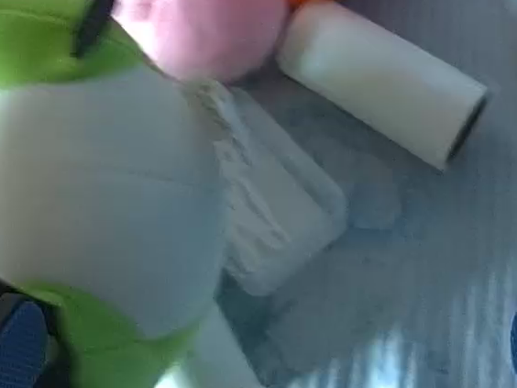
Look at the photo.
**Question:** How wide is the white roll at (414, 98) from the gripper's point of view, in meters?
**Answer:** 0.04 m

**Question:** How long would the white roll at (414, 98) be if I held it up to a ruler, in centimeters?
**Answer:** 10 cm

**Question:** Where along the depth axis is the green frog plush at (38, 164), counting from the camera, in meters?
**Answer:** 0.13 m

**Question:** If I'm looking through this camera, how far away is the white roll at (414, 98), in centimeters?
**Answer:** 25 cm

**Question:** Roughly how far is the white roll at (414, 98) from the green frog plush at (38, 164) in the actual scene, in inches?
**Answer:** 7 in

